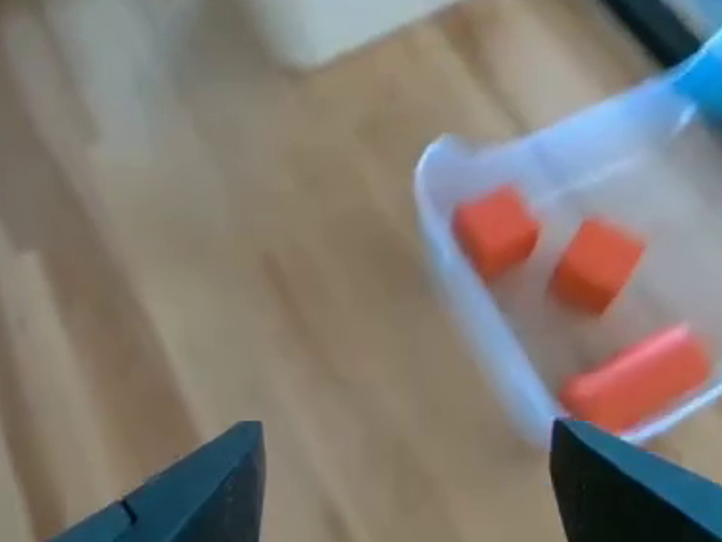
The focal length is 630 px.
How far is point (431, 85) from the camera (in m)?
0.371
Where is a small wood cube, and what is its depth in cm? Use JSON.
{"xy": [494, 221], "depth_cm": 30.1}
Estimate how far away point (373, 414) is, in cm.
30.3
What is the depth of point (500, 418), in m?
0.300
